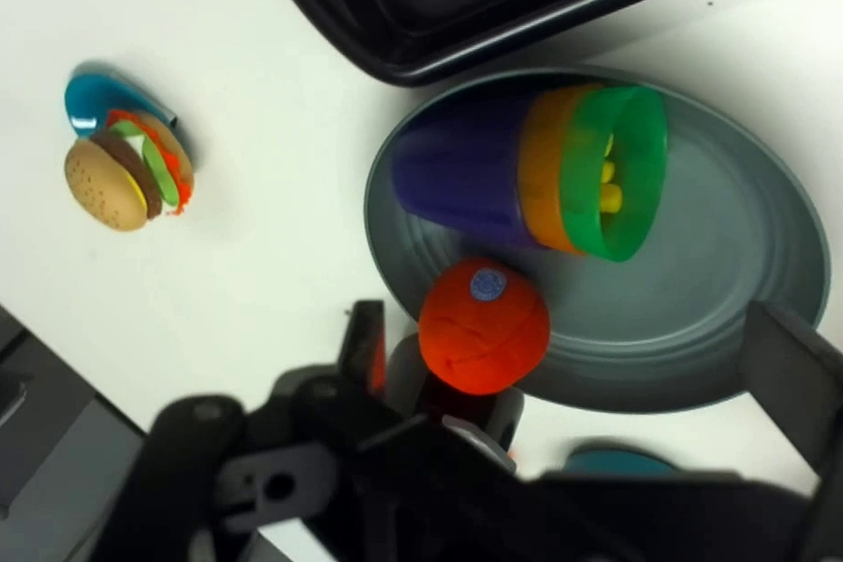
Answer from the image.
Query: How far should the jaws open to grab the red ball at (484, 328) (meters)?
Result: I'd put it at 0.078 m.
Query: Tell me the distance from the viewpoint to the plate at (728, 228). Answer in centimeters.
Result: Its depth is about 34.5 cm.
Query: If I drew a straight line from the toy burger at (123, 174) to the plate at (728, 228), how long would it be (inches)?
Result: Roughly 14.3 in in a straight line.
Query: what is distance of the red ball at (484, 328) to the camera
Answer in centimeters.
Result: 38.5 cm, roughly.
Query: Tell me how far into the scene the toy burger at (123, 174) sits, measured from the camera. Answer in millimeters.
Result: It's about 428 mm away.
